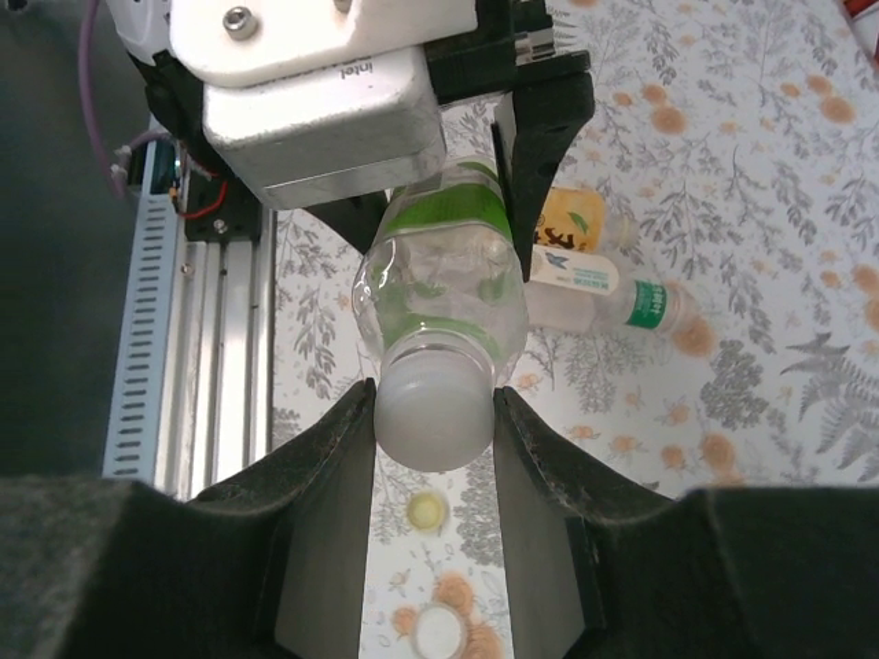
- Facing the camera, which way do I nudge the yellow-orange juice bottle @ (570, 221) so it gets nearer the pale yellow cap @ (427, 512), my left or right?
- right
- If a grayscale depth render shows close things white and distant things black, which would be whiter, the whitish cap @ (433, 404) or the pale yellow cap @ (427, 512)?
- the whitish cap
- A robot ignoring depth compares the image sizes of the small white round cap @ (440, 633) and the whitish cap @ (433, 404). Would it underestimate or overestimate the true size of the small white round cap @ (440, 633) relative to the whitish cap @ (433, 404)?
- underestimate
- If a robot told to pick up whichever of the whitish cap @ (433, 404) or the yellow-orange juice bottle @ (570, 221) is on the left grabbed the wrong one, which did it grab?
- the yellow-orange juice bottle
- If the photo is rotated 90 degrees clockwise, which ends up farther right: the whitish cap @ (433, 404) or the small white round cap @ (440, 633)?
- the whitish cap
